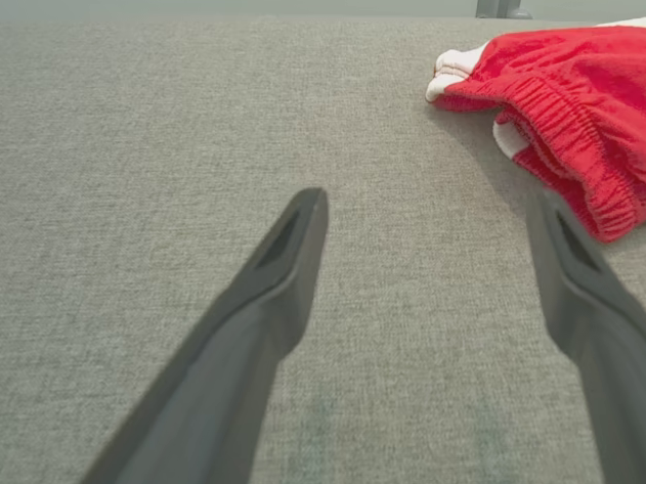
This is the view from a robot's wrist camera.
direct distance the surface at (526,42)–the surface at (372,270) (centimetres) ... 12.8
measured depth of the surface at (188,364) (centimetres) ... 7.2
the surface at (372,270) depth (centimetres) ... 18.3
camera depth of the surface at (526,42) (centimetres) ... 20.8
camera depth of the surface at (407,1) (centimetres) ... 63.4
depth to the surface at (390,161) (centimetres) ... 22.2
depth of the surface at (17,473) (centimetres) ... 15.3
